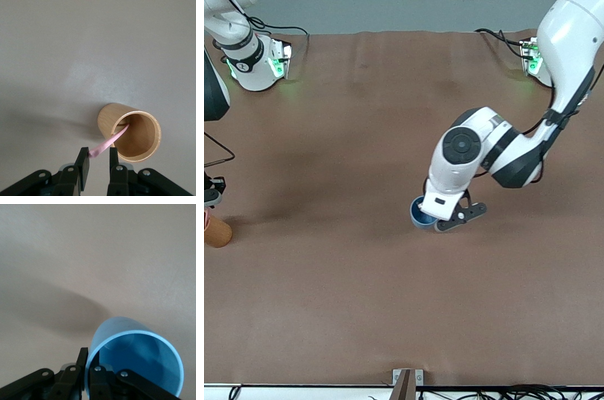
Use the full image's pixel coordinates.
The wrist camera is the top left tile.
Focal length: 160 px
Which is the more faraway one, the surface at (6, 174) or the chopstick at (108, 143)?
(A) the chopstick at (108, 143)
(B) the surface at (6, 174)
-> (B) the surface at (6, 174)
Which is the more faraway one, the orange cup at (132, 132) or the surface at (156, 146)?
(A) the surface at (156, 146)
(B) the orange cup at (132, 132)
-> (B) the orange cup at (132, 132)
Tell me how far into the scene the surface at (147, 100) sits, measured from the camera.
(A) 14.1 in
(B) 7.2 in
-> (A) 14.1 in
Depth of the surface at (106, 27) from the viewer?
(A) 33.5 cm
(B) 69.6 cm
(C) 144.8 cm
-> (A) 33.5 cm
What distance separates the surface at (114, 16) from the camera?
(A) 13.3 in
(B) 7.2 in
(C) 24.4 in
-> (A) 13.3 in
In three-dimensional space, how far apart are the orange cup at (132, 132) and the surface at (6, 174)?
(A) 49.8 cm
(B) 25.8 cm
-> (B) 25.8 cm
